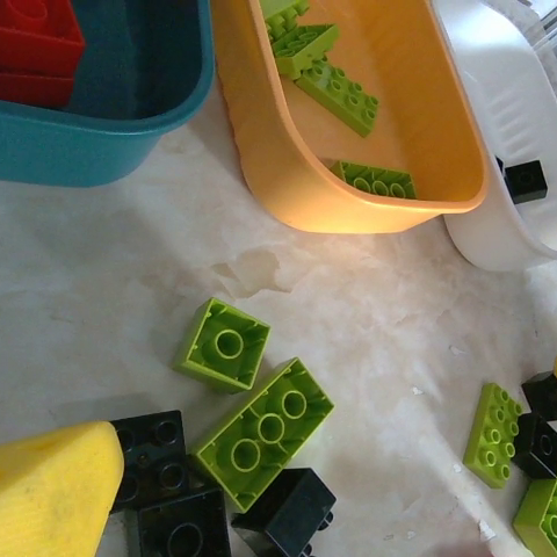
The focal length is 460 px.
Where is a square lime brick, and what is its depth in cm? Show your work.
Position in the image: (221, 351)
Edge pixels: (189, 331), (259, 363)
Apparent size = √((259 − 189)² + (363 − 331)²) = 77 px
Physical size ≈ 3.3 cm
Distance = focal length × physical size / apparent size = 460 × 3.3 / 77 = 19.7 cm
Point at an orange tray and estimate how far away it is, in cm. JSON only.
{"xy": [389, 49], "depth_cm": 35.6}
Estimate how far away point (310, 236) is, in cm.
27.9
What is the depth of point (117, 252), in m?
0.207
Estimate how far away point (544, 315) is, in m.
0.416
